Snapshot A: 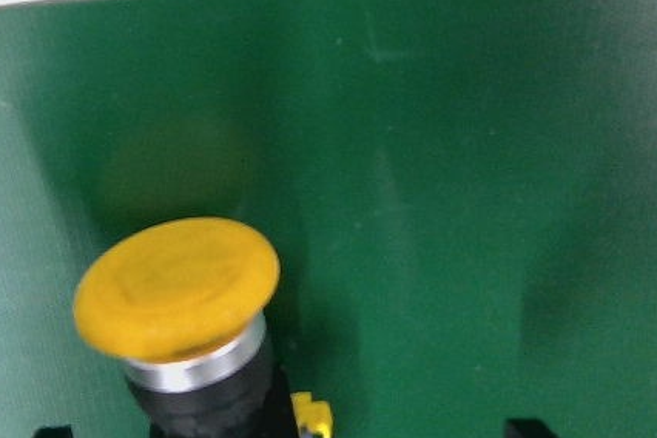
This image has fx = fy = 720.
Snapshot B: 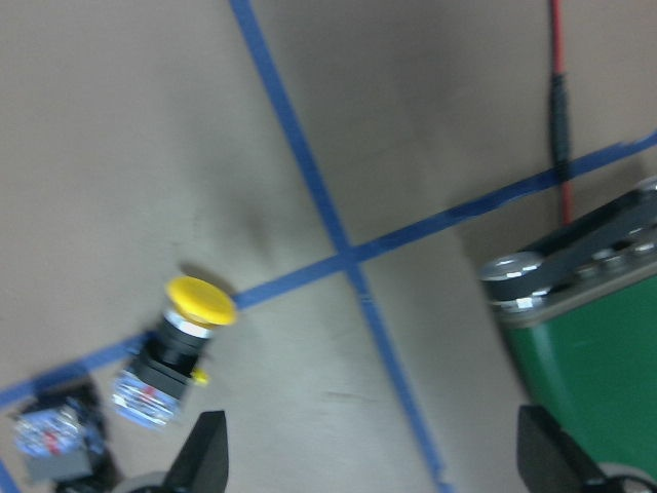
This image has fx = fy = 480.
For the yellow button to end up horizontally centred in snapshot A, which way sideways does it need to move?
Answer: right
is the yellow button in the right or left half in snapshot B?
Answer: left
